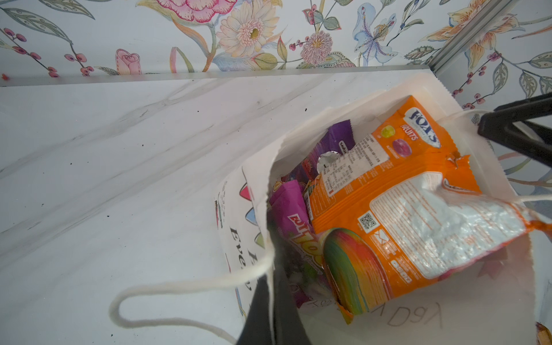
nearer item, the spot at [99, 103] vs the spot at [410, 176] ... the spot at [410, 176]
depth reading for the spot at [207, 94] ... 44 centimetres
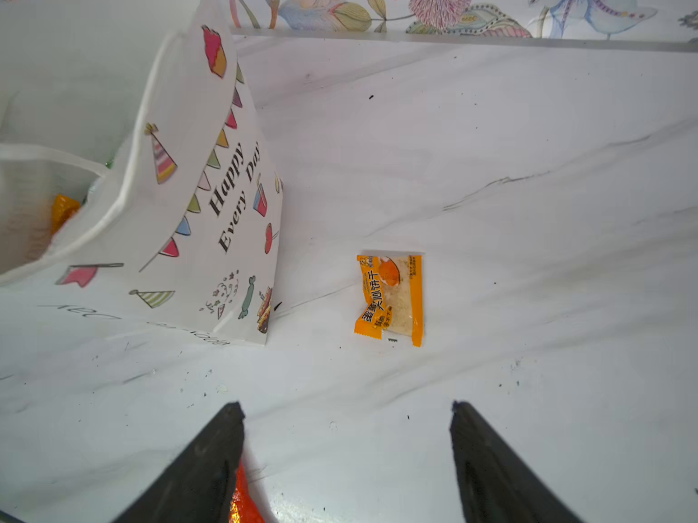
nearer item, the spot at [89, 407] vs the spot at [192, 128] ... the spot at [192, 128]
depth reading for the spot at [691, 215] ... 35 centimetres
